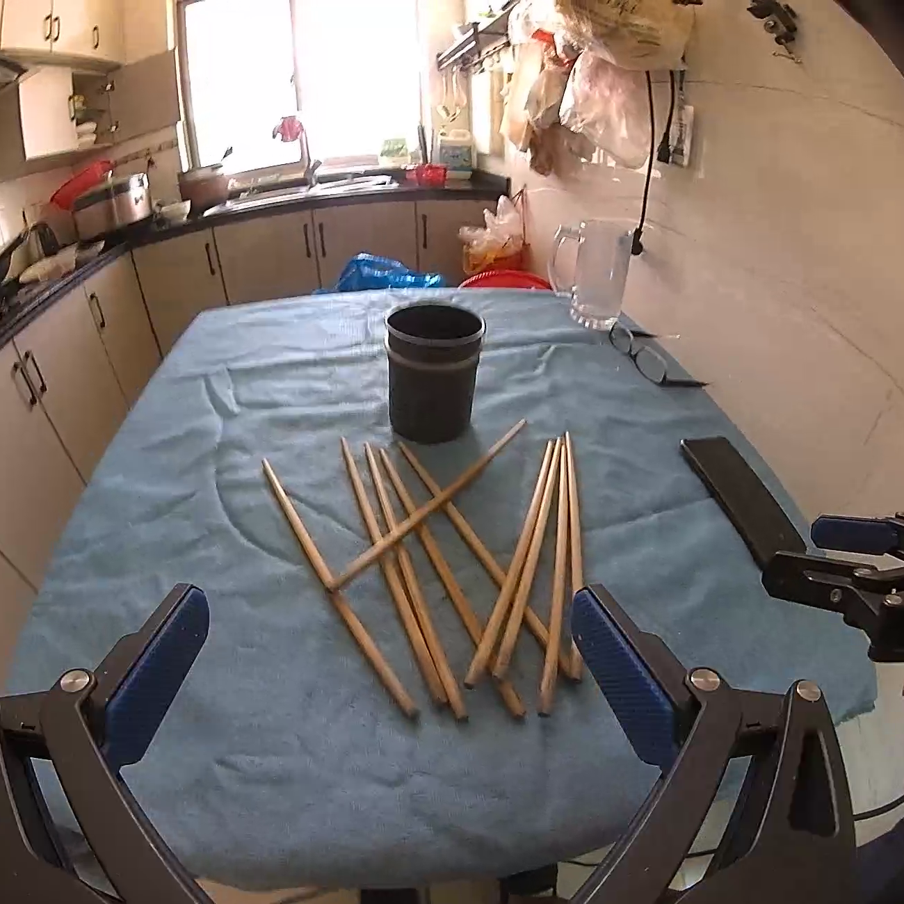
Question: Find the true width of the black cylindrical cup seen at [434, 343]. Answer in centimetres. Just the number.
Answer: 7.0

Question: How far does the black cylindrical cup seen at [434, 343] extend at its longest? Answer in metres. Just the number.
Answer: 0.124

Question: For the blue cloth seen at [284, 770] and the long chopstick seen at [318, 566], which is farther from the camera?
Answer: long chopstick

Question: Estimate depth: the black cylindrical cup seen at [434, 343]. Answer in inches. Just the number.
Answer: 12.0

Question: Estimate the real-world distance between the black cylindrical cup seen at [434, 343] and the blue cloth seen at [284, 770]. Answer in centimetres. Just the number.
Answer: 29.2

